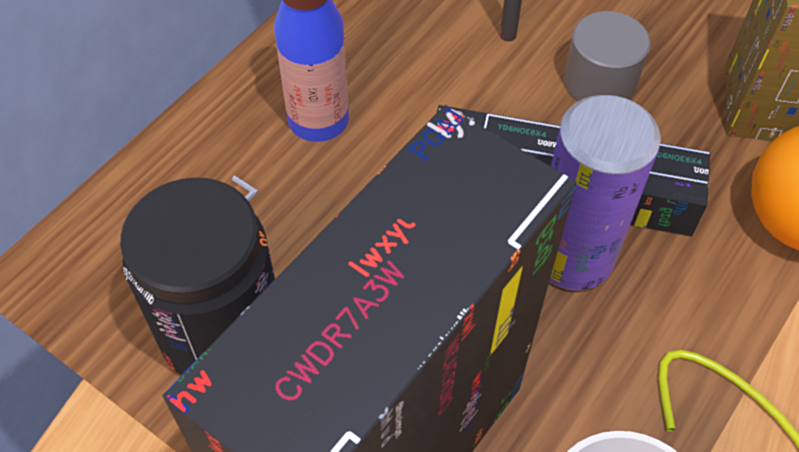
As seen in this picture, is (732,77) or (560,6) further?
(560,6)

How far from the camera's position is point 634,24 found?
67.1 cm

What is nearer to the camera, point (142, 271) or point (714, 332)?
point (142, 271)

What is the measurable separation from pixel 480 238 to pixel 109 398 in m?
0.296

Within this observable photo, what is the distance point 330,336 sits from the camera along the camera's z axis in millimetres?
352

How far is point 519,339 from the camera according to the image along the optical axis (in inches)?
18.82

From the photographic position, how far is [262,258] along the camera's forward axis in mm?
507

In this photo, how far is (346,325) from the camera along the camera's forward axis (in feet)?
1.162

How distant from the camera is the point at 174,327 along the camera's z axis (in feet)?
1.657

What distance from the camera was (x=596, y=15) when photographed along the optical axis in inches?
26.57

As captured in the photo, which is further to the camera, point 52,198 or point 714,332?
point 52,198

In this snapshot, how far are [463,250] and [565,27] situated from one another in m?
0.407

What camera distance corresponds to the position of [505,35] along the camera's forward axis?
28.29 inches

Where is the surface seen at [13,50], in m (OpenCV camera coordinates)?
(-0.366, -0.167, 0.910)

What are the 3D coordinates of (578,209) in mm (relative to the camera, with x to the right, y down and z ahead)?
(100, -9, 531)

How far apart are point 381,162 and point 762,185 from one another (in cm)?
24.8

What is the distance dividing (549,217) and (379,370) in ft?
0.315
